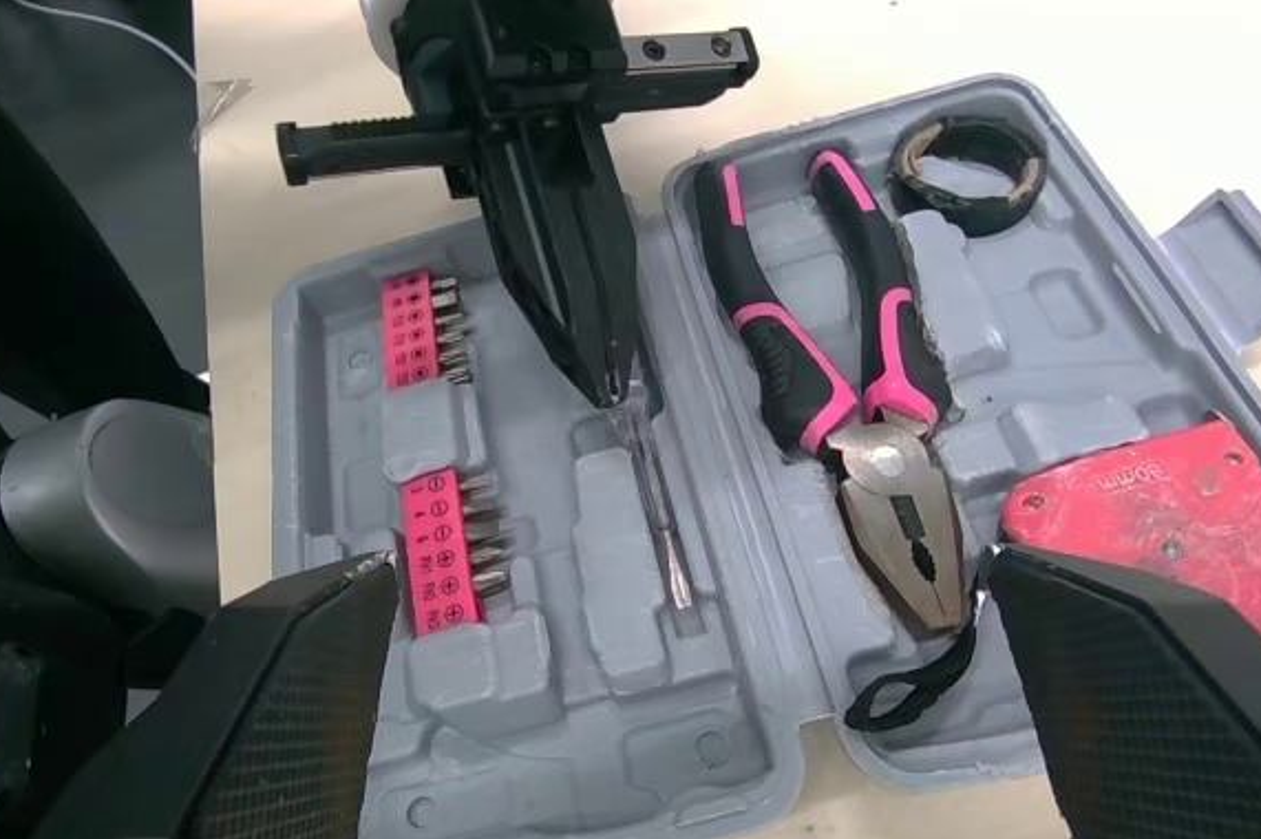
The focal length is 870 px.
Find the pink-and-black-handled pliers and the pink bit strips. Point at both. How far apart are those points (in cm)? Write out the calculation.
Pink-and-black-handled pliers: pixel (785, 376), depth ≈ 22.2 cm
Pink bit strips: pixel (447, 546), depth ≈ 22.3 cm
Offset in the image plane ≈ 9.7 cm
Depth offset = 22.3 − 22.2 = 0.1 cm
Distance = √(offset in the image plane² + depth offset²) = √(9.7² + 0.1²) = 9.7 cm
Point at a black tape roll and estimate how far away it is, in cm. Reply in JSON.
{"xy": [963, 166], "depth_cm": 26.4}
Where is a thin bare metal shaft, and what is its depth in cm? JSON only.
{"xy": [654, 504], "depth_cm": 22.2}
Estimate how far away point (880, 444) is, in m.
0.213
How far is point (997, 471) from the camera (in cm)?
21.1
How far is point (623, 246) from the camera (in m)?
0.218
